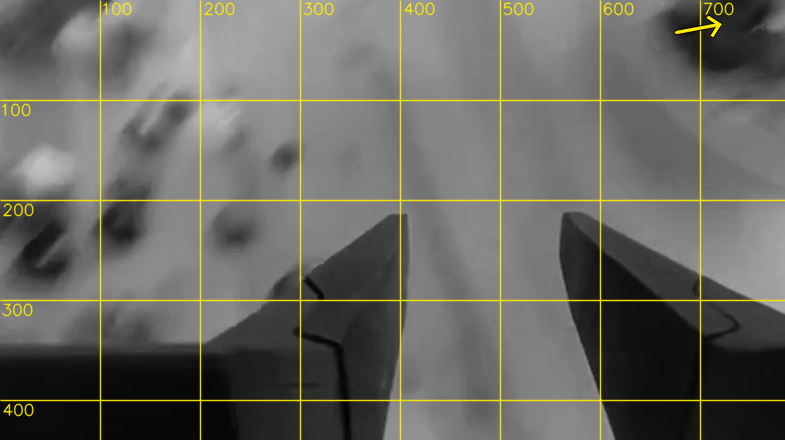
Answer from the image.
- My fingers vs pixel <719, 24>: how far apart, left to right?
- 0.102 m right.
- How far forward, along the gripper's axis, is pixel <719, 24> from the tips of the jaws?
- Approx. 0.121 m.
